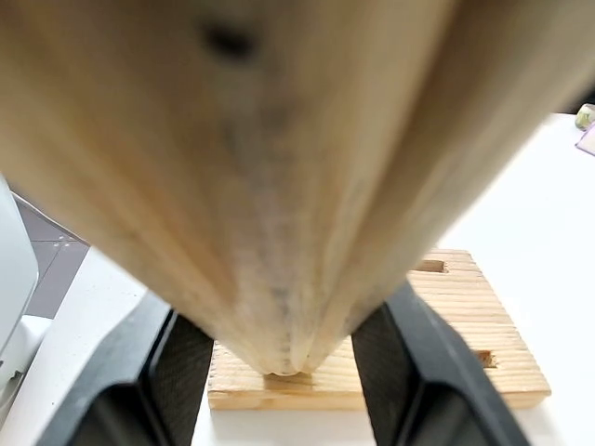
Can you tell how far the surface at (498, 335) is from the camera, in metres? 0.18 metres.
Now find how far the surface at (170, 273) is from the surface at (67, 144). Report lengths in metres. 0.03 metres.
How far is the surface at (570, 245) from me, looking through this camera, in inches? 12 inches.
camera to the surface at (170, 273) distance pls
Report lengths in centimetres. 6 centimetres.
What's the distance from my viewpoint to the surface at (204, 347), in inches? 3 inches.
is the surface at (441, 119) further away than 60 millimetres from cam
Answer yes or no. No.
